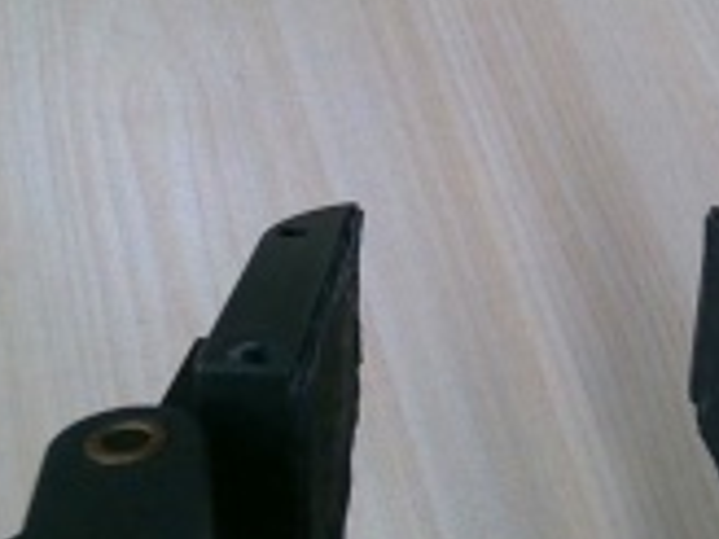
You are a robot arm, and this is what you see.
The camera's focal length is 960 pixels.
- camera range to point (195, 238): 8.1 in
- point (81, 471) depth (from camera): 2.7 in
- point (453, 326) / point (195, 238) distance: 2.3 in
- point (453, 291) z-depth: 7.4 in
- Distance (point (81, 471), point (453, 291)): 4.9 in
